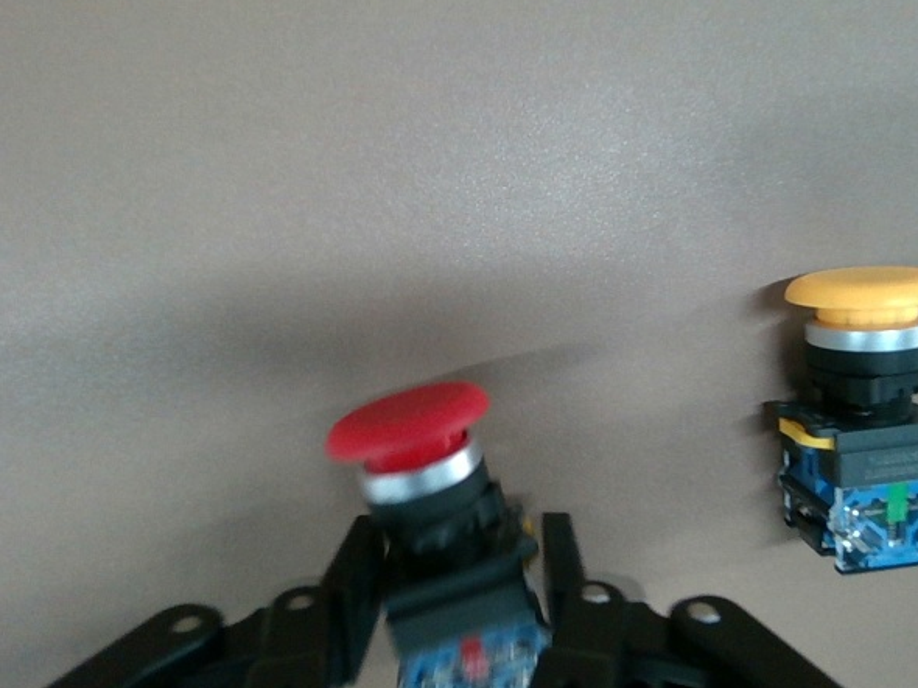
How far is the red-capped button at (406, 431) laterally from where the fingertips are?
1.1 cm to the left.
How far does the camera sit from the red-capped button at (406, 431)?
Around 13.8 cm.
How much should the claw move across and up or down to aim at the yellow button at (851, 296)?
9.7 cm to the right, then 6.9 cm up.
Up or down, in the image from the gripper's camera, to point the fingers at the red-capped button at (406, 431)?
Up.
